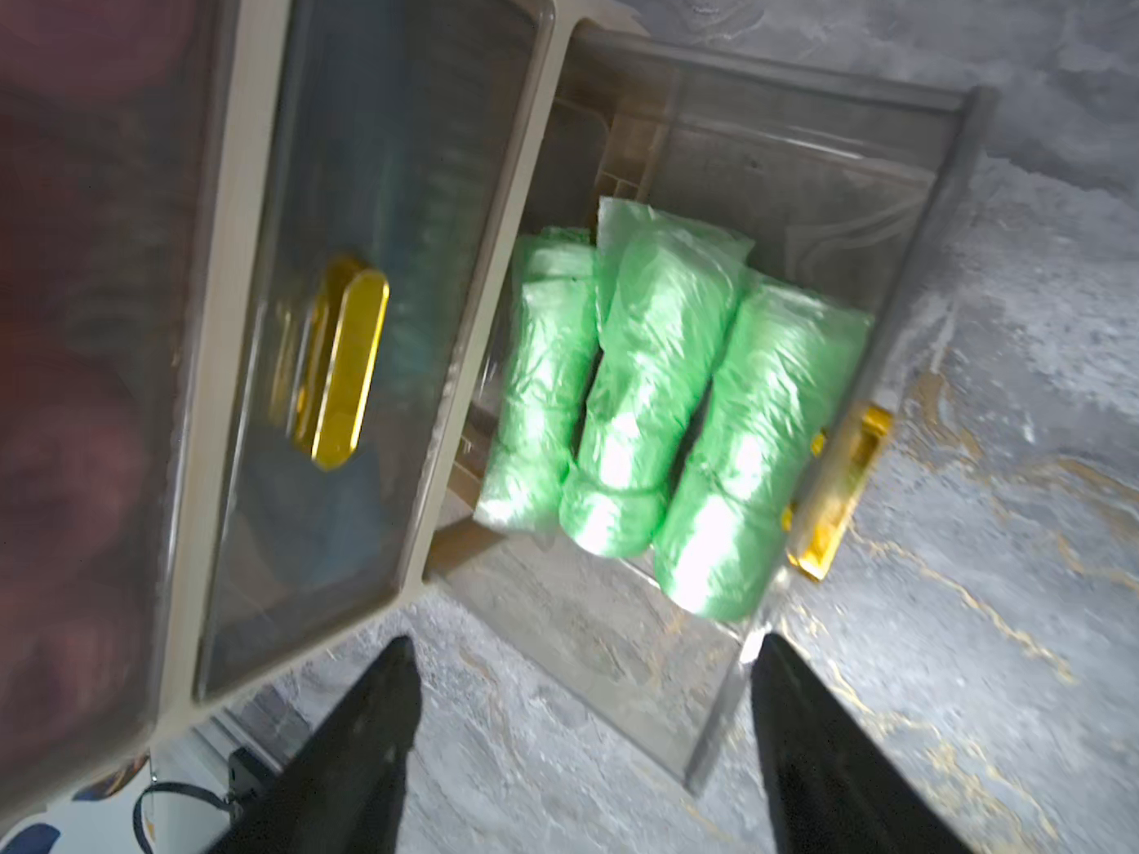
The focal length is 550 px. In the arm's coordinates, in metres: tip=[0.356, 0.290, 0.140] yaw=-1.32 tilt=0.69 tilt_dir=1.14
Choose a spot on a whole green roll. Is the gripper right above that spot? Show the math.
Whole green roll: at (796, 340)
Where the gripper would land: (747, 521)
Offset right in the picture ~ 0.014 m
Offset up in the picture ~ 0.053 m
Picture right, in the arm's axes = (cos(yaw), sin(yaw)) = (cos(-1.32), sin(-1.32)) = (0.248, -0.969)
Picture up, in the arm's axes = (-sin(yaw), cos(yaw)) = (0.969, 0.248)
Move = offset right * picture right + offset up * picture up = 0.014 * (0.248, -0.969) + 0.053 * (0.969, 0.248) = (0.055, 0.000) m
Target = tip + move = (0.356, 0.290) + (0.055, 0.000) = (0.411, 0.290) m
Distance to move = sqrt(0.055**2 + 0.000**2) = 0.055 m
Lined up (within 0.02 m)? 0.055 >= 0.02, so no
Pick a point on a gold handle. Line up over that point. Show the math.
Gold handle: at (355, 290)
Where the gripper would land: (747, 521)
Offset right in the picture ~ -0.062 m
Offset up in the picture ~ 0.063 m
Picture right, in the arm's axes = (cos(yaw), sin(yaw)) = (cos(-1.32), sin(-1.32)) = (0.248, -0.969)
Picture up, in the arm's axes = (-sin(yaw), cos(yaw)) = (0.969, 0.248)
Move = offset right * picture right + offset up * picture up = -0.062 * (0.248, -0.969) + 0.063 * (0.969, 0.248) = (0.046, 0.076) m
Target = tip + move = (0.356, 0.290) + (0.046, 0.076) = (0.402, 0.366) m
Distance to move = sqrt(0.046**2 + 0.076**2) = 0.089 m
Lined up before moving (within 0.02 m)? 0.089 >= 0.02, so no
